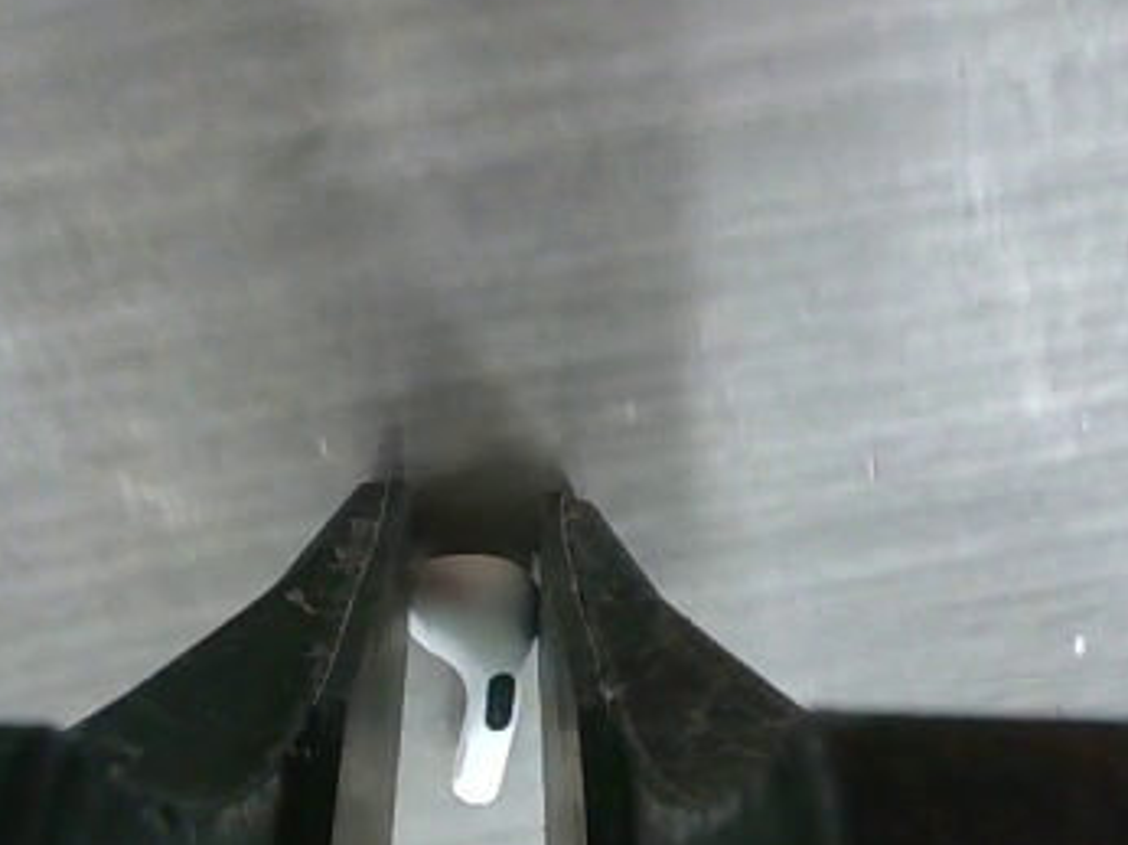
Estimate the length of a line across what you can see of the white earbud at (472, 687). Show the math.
Physical span ≈ 3.1 cm
Edge pixels: (472, 556), (472, 804)
Span in pixels = 804 - 556 = 248 px
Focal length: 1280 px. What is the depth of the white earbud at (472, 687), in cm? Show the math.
Depth = focal length × physical span / span in pixels = 1280 × 3.1 / 248 = 16.0 cm
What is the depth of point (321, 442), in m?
0.148
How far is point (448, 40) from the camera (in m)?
0.132
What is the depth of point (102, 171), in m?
0.137
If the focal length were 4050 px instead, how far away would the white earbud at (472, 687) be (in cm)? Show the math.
Depth = focal length × physical span / span in pixels = 4050 × 3.1 / 248 = 50.6 cm
